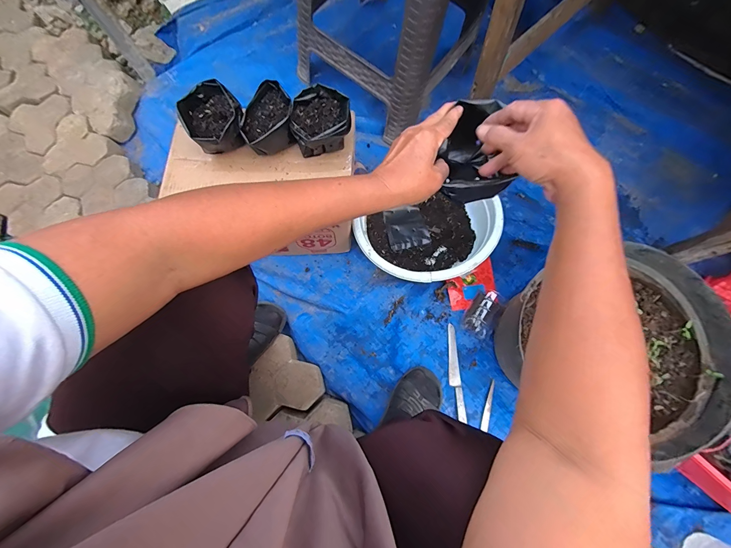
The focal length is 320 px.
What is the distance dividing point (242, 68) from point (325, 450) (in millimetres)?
981

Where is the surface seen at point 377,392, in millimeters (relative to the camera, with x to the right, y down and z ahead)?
(25, 251, 672)

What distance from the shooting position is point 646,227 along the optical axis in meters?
0.762

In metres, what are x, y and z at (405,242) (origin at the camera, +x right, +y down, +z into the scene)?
(0.093, -0.074, 0.736)

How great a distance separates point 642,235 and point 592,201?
2.347 feet

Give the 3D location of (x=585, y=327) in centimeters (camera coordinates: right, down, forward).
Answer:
(14.8, 3.6, 21.3)

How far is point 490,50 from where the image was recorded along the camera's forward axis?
0.631m

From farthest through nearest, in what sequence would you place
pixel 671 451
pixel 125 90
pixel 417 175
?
pixel 125 90, pixel 671 451, pixel 417 175

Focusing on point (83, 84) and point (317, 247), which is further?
point (83, 84)

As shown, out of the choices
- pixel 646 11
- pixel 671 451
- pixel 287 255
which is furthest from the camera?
pixel 646 11

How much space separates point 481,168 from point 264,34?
88.1cm

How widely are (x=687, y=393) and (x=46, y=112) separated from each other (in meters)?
1.552

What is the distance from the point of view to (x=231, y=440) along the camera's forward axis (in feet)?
0.810

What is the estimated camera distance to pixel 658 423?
50.7cm

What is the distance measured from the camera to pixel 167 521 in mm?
162

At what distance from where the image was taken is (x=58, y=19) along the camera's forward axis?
3.299 feet

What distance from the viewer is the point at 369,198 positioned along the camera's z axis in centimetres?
30.5

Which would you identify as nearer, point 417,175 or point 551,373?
point 551,373

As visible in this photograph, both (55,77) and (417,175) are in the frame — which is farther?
(55,77)

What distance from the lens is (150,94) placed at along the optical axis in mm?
863

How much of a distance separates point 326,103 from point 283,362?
0.516 m

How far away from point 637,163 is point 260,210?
0.988 metres

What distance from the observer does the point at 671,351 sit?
541 mm
